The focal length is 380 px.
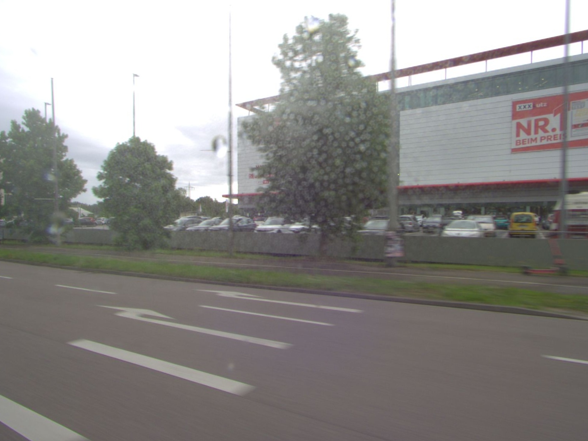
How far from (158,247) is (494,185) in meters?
54.9

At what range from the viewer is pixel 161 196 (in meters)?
22.8

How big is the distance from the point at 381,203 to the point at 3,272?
14.3 meters

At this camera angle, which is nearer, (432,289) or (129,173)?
(432,289)

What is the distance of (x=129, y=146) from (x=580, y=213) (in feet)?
76.5

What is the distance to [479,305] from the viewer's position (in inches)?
301

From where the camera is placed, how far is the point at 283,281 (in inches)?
409

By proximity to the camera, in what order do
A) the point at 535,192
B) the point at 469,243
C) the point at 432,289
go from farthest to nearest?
1. the point at 535,192
2. the point at 469,243
3. the point at 432,289

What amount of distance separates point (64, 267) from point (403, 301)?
14.2 meters

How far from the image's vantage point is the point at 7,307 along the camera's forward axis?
24.1 feet

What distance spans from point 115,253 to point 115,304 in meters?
13.7

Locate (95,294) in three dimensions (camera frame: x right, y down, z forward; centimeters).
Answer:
(-482, 172, 909)

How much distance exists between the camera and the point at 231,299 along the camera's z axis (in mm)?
8563

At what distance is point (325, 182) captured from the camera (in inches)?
576

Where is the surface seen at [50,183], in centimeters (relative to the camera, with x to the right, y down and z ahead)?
(-1906, -276, 2938)

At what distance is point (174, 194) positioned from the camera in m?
24.2

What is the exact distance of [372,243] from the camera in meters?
21.1

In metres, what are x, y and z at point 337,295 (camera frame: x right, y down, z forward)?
(1.06, 1.76, 9.27)

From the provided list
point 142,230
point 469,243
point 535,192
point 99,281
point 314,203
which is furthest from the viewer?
point 535,192

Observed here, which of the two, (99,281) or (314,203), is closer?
(99,281)

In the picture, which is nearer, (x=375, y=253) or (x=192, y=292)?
(x=192, y=292)

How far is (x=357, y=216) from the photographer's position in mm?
16165

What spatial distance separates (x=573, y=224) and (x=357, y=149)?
34.8 ft
